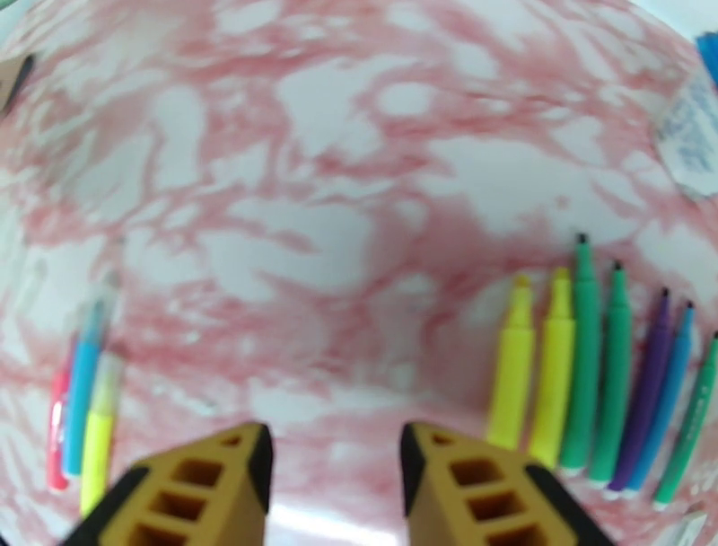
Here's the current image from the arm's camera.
- the yellow highlighter at (x=106, y=391) depth estimate: 16.9 cm
- lateral correction for the yellow highlighter at (x=106, y=391): left
- range to the yellow pen at (x=512, y=380): 14.8 cm
- the yellow pen at (x=512, y=380) lateral position vs fingertips: 7.5 cm right
